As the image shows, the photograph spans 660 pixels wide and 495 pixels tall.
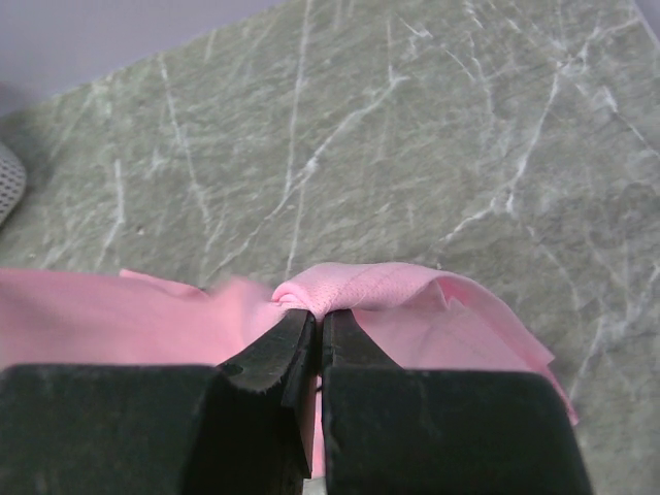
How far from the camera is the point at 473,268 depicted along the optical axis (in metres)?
0.381

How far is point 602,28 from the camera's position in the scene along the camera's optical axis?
0.419m

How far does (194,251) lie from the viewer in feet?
1.556

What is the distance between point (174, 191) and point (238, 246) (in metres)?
0.128

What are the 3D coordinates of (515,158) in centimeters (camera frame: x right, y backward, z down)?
(17.6, -40.2, -8.7)

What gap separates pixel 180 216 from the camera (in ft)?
1.626

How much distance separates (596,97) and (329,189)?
28.4 cm

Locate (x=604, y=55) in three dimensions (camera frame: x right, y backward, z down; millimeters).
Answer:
(272, -409, -195)

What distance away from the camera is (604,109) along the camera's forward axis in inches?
15.44

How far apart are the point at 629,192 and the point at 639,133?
2.42 inches

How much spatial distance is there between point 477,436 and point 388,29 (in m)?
0.545

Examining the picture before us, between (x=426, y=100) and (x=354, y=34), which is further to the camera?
(x=354, y=34)

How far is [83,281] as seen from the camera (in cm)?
49.8

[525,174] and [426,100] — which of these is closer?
[525,174]

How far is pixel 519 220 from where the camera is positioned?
38.3 centimetres

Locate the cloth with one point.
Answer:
(360,285)

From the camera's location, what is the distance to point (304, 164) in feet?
1.536

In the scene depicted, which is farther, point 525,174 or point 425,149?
point 425,149
